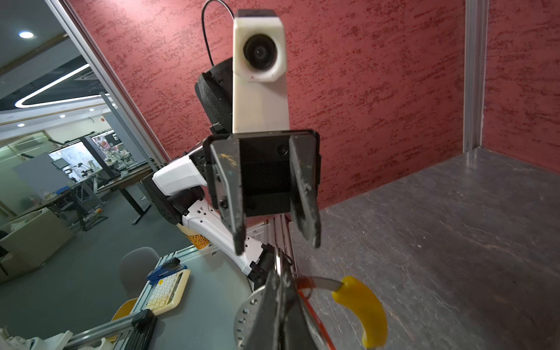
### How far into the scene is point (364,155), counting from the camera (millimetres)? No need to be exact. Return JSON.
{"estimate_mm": 713}

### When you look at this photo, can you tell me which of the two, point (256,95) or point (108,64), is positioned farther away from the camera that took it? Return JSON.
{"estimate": "point (108,64)"}

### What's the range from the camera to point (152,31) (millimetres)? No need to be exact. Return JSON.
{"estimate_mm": 530}

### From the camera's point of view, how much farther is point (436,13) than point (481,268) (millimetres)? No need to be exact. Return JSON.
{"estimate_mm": 160}

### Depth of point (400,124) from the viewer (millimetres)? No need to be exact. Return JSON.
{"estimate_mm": 678}

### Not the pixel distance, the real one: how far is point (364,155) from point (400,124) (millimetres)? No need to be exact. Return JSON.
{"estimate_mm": 151}

